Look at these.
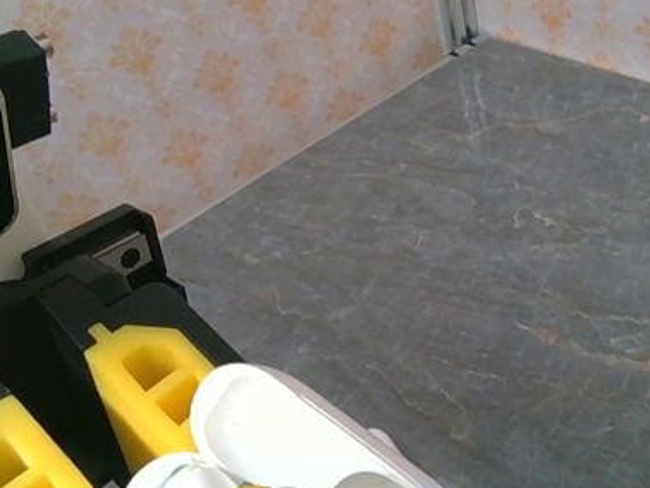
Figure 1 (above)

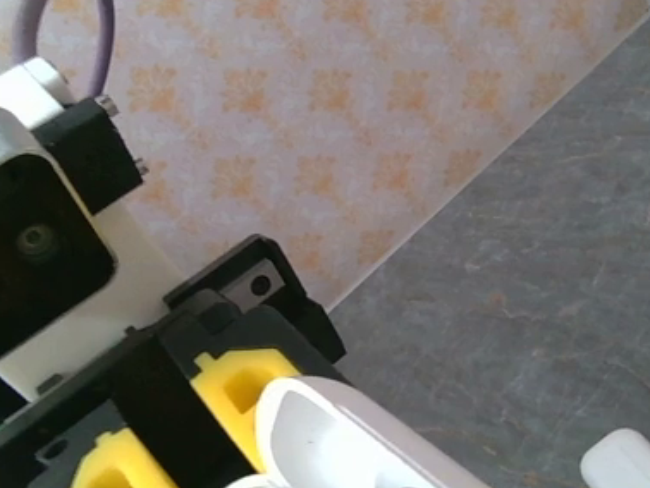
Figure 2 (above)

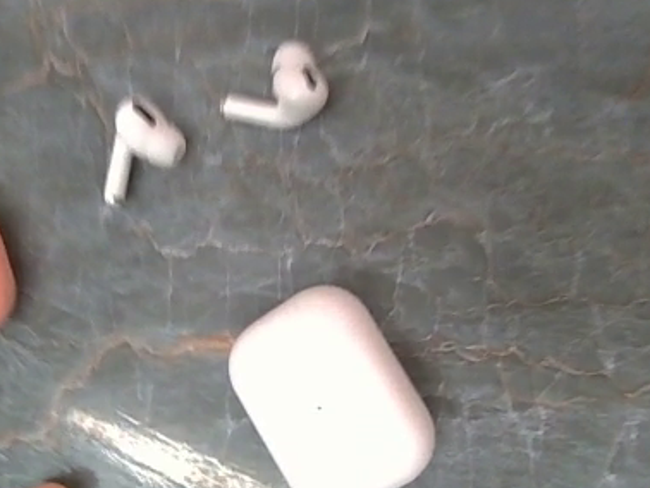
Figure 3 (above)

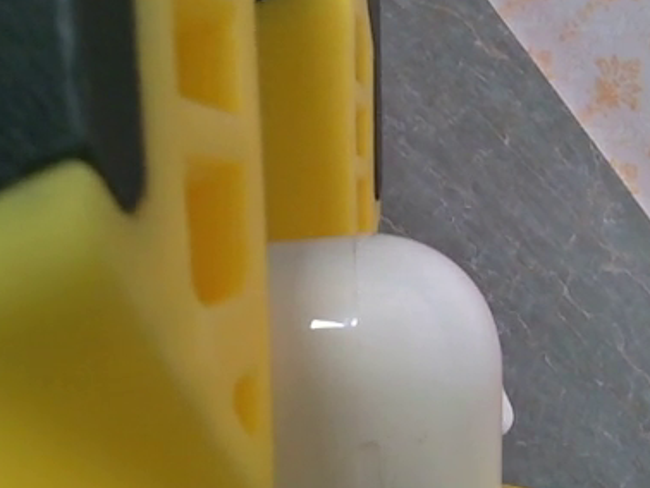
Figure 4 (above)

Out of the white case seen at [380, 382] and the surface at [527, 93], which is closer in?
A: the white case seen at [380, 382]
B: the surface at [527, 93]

A: the white case seen at [380, 382]

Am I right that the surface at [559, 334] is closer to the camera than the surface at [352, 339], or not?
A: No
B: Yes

A: No

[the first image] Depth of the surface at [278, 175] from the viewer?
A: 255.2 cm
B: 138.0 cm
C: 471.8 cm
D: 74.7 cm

D: 74.7 cm

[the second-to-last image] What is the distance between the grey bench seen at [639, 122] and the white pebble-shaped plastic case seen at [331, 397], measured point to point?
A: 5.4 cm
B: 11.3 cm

B: 11.3 cm

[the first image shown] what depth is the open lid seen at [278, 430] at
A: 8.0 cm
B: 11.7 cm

B: 11.7 cm

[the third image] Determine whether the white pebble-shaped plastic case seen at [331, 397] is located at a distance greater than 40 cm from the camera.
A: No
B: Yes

A: No

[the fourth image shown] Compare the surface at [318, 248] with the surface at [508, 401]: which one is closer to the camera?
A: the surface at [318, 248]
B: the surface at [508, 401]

A: the surface at [318, 248]

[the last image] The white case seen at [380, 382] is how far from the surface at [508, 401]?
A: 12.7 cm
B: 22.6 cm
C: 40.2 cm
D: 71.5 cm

C: 40.2 cm

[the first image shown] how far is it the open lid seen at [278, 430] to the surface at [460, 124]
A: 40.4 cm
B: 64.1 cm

B: 64.1 cm

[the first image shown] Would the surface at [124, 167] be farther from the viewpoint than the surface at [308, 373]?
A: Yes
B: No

A: Yes

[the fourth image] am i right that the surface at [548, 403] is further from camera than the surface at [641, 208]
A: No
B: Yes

A: No

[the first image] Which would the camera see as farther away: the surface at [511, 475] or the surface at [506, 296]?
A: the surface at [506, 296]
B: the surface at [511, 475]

A: the surface at [506, 296]

